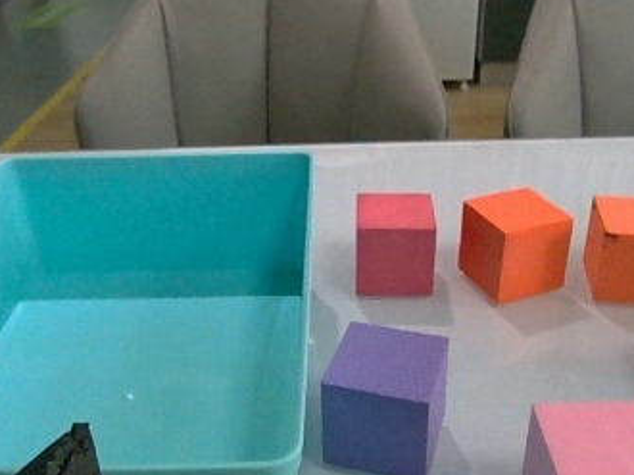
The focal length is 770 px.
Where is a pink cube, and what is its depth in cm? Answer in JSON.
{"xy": [398, 227], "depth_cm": 55.9}
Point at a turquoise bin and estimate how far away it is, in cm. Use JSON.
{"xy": [123, 295], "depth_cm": 59.8}
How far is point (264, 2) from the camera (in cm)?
104.1
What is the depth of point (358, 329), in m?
0.447
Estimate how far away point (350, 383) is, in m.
0.405
